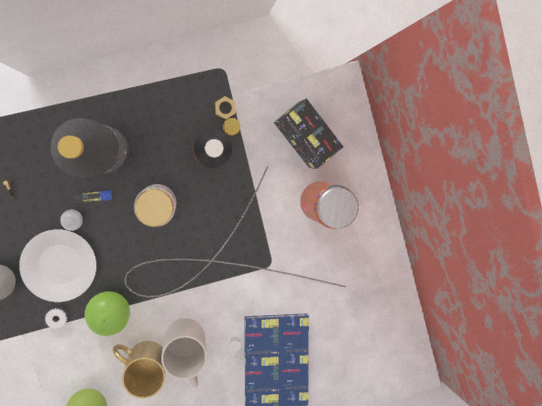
Q1. Depth check: which is nearer the camera, the spot at 259,79 or the plate @ 58,265? Answer in a sentence.
A1. The plate @ 58,265 sits closer.

Q2. Say the depth of the gear @ 54,322. Tell me briefly.
A2. About 99.0 cm from the camera.

Q3. Pick the nearer of the spot at 474,72 and the spot at 299,114. Tell me briefly.
A3. the spot at 474,72

Q4. Report the depth value at the ball @ 71,220. Tell me briefly.
A4. About 95.3 cm from the camera.

Q5. I want to know how far the spot at 293,344 is from the camera. Tell me briefly.
A5. 107.0 cm.

Q6. What's farther from the viewpoint: the jar @ 155,205 or the spot at 274,270? Answer in a sentence.
A6. The spot at 274,270 sits farther back.

